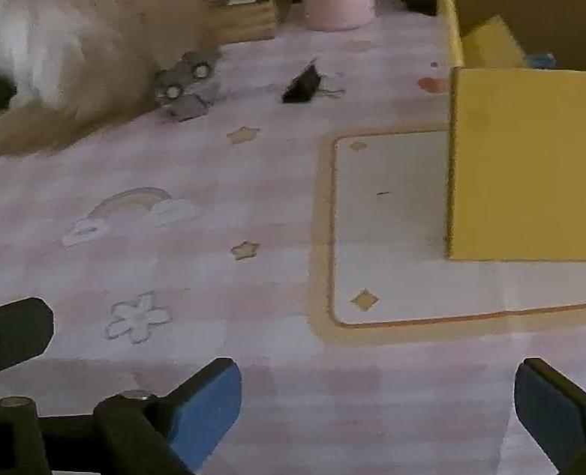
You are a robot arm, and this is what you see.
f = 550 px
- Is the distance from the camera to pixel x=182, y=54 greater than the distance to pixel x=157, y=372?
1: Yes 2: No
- 1
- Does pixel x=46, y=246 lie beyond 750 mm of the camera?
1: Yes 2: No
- 2
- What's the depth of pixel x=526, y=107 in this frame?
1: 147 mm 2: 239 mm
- 2
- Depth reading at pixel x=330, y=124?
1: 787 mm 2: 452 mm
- 2
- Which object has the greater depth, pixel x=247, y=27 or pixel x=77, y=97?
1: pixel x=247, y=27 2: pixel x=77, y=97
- 1
